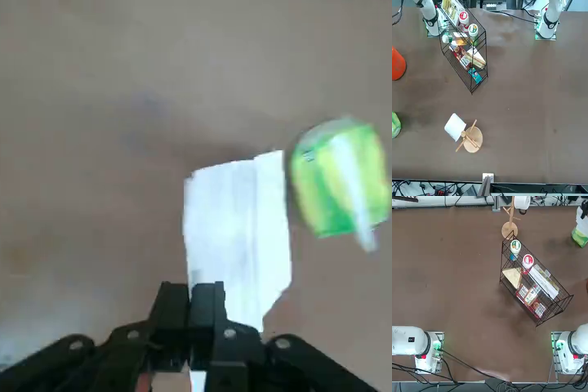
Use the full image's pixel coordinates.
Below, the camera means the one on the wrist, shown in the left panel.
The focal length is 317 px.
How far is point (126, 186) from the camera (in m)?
0.444
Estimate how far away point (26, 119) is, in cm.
41.7
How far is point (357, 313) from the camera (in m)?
0.503
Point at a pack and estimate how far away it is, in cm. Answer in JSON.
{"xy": [341, 180], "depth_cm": 39.1}
